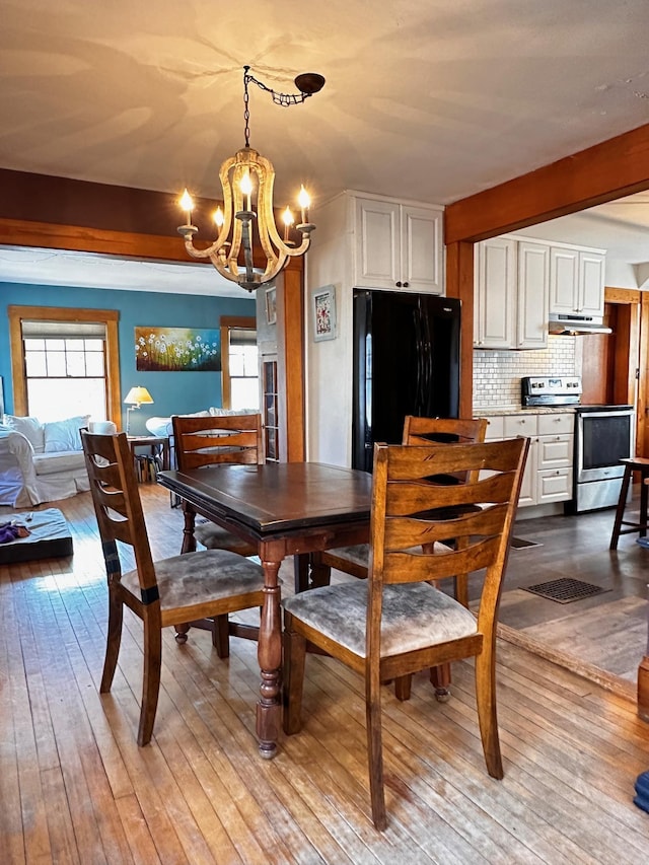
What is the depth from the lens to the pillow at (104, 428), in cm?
707.8
